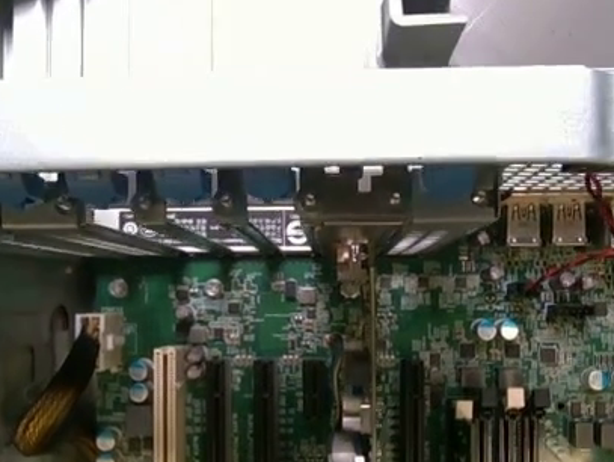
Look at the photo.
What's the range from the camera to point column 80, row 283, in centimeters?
25.5 centimetres
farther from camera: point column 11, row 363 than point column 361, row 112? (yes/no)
Yes
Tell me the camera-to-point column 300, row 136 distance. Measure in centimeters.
10.5 centimetres
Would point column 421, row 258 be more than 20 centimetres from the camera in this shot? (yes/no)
Yes
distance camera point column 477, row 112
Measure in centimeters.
10.4 centimetres
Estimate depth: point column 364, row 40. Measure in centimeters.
28.2 centimetres
